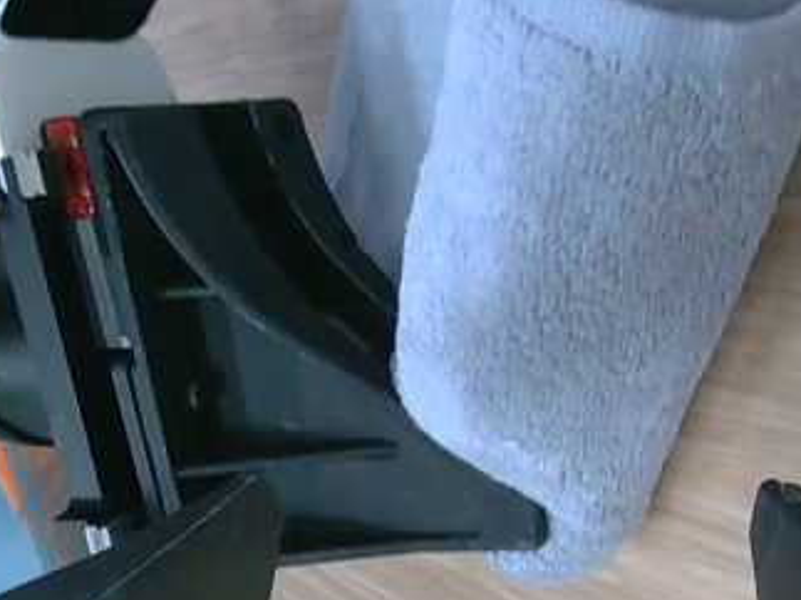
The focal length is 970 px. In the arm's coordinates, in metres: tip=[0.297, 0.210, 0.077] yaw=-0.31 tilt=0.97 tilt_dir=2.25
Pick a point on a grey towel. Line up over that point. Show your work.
Grey towel: at (581, 63)
Going straight down, the gripper lands at: (772, 401)
Offset right in the image ≈ -0.006 m
Offset up in the image ≈ 0.063 m
Image right, in the arm's axes = (cos(yaw), sin(yaw)) = (cos(-0.31), sin(-0.31)) = (0.952, -0.305)
Image up, in the arm's axes = (-sin(yaw), cos(yaw)) = (0.305, 0.952)
Move = offset right × image right + offset up × image up = -0.006 × (0.952, -0.305) + 0.063 × (0.305, 0.952) = (0.014, 0.062) m
New position = tip + move = (0.297, 0.210) + (0.014, 0.062) = (0.311, 0.272) m
Distance to move = √(0.014² + 0.062²) = 0.064 m
Lined up before moving (within 0.02 m)? 0.064 ≥ 0.02, so no
